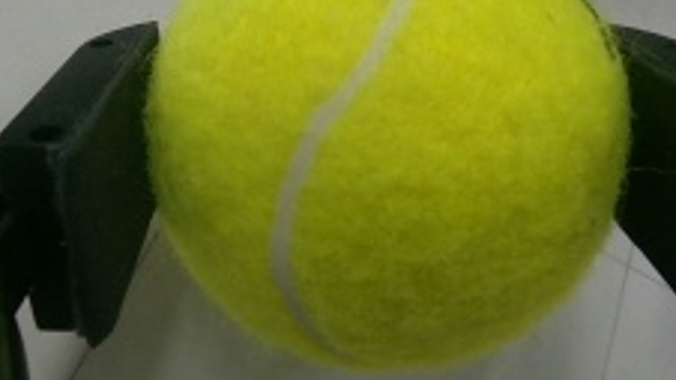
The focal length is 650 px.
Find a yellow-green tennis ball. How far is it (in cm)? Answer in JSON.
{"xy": [390, 115], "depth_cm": 7.1}
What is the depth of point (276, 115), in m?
0.07
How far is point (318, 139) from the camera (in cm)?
7.2
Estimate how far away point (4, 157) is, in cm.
7.2
